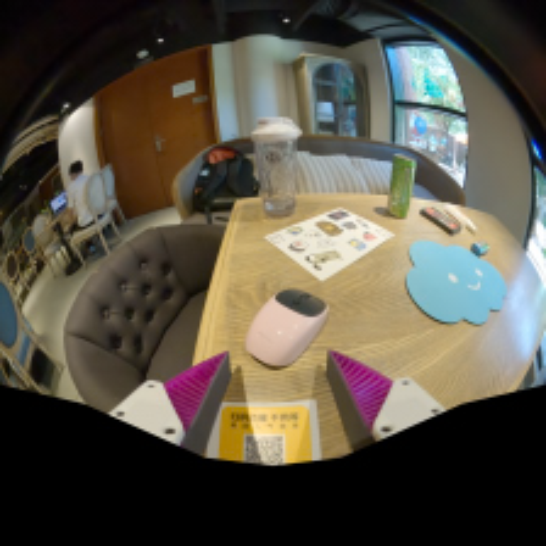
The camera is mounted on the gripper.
* **further back: the pale pink computer mouse @ column 286, row 327 or the grey tufted armchair @ column 135, row 320:** The grey tufted armchair.
* **gripper opening for the pale pink computer mouse @ column 286, row 327:** 0.062 metres.
